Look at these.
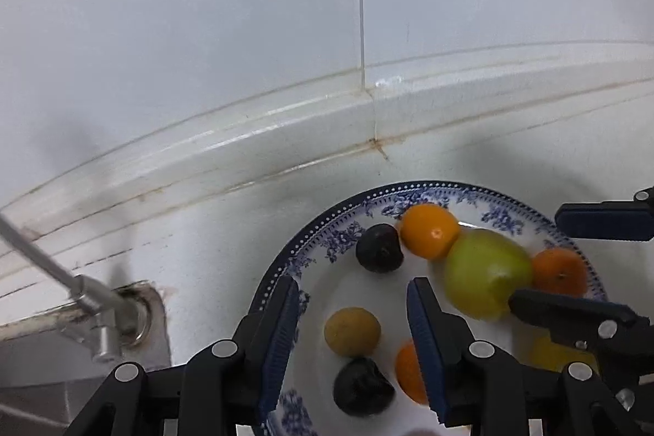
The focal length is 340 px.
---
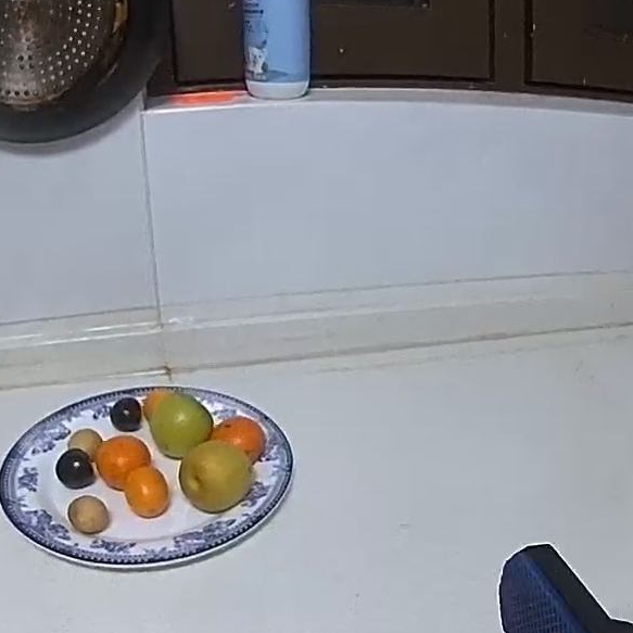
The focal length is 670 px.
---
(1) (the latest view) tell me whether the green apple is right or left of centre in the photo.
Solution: Left
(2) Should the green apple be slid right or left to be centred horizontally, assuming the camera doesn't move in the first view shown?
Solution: Left
